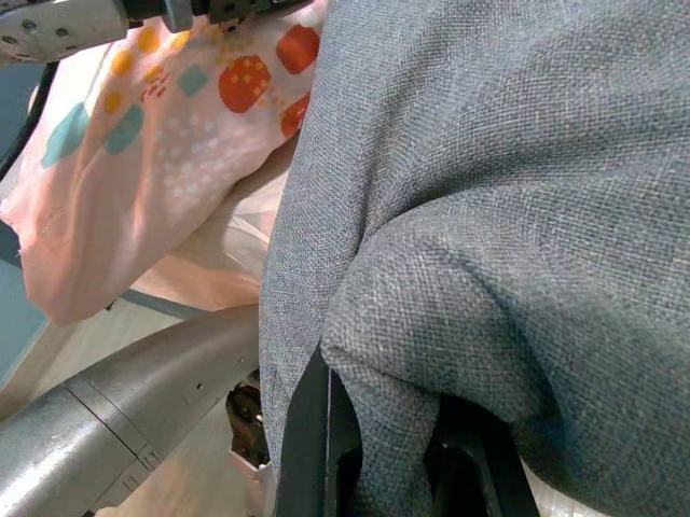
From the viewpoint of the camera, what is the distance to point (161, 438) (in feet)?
1.078

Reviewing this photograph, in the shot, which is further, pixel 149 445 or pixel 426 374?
pixel 149 445

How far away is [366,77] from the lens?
107mm

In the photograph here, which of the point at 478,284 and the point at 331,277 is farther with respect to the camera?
the point at 331,277

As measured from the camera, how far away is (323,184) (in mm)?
110

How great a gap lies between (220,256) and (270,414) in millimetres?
266

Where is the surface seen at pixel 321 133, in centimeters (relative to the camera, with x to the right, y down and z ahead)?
(-0.6, -3.2, 11.6)

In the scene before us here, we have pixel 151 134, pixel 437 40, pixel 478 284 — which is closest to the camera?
pixel 478 284

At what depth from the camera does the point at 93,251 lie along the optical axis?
29.4 centimetres

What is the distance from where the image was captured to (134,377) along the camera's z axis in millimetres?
326

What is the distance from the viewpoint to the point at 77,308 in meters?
0.303

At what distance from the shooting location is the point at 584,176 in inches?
2.57

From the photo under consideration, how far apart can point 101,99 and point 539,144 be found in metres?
0.273

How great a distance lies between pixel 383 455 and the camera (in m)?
0.063

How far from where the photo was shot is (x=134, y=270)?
0.311 metres

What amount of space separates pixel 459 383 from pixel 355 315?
1.7 cm

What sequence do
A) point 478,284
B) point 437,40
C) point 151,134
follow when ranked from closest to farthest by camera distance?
point 478,284
point 437,40
point 151,134

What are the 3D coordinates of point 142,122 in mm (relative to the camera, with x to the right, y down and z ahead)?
(-126, -82, 275)

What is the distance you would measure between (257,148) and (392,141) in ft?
0.715

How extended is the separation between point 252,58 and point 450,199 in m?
0.235

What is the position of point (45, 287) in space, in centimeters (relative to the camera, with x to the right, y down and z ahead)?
(-19.6, 2.2, 29.0)

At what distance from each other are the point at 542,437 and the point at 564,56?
5.9cm

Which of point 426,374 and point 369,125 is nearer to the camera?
point 426,374
